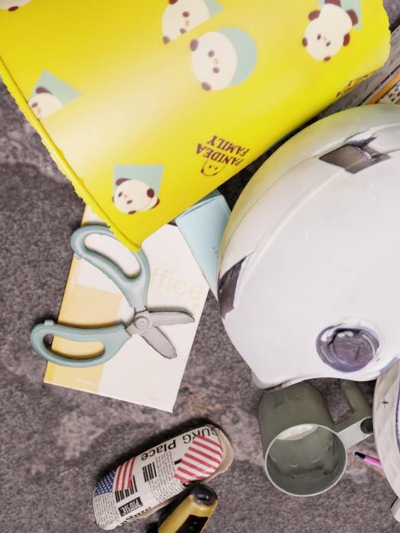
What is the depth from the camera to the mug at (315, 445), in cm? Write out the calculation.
Opposite edges: (307, 381), (307, 496)
Physical size across the line of sight ≈ 12.1 cm
Size in pixels = 496 − 381 = 115 px
Focal length ≈ 680 px
Depth = focal length × physical size ÷ size in pixels = 680 × 12.1 ÷ 115 = 71.5 cm
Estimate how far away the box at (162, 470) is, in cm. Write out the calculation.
Opposite edges: (93, 517), (229, 440)
Physical size across the line of sight ≈ 16.9 cm
Size in pixels = √((229 − 93)² + (517 − 440)²) = 156 px
Depth = focal length × physical size ÷ size in pixels = 680 × 16.9 ÷ 156 = 73.7 cm
